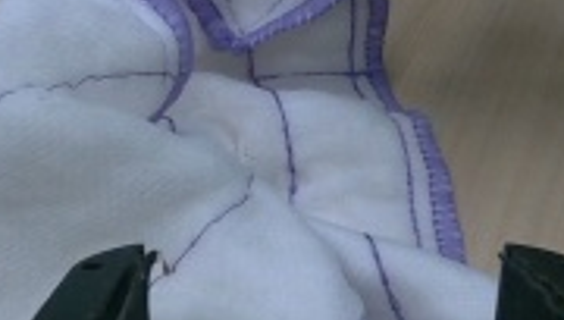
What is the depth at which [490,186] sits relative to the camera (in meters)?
0.194

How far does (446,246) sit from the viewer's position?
0.175 meters

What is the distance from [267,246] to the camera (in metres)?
0.140

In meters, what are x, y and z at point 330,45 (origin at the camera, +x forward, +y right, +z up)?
(0.211, 0.014, 0.034)

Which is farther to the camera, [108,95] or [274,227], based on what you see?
[108,95]

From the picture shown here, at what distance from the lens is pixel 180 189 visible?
0.146m

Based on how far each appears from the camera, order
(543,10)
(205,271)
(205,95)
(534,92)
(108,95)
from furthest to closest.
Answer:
(543,10)
(534,92)
(205,95)
(108,95)
(205,271)

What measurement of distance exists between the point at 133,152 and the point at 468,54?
0.135 m

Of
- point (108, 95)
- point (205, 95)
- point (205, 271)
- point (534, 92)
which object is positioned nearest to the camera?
point (205, 271)

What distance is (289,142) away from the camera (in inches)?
7.57

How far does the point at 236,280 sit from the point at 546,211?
101mm

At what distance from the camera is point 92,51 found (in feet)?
0.549

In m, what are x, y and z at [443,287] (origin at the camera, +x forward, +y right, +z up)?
(0.144, 0.035, -0.027)

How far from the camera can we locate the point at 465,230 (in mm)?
182

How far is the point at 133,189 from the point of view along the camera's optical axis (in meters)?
0.142

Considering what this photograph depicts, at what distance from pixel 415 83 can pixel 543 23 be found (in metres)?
0.062

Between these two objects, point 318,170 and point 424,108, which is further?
point 424,108

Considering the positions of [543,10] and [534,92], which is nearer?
[534,92]

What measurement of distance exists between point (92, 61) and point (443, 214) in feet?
0.321

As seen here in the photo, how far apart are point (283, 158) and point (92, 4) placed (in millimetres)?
63

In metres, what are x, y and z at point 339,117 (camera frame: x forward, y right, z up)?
(0.200, 0.017, 0.012)

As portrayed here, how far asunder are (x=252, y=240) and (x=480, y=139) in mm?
96

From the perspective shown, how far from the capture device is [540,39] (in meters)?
0.245
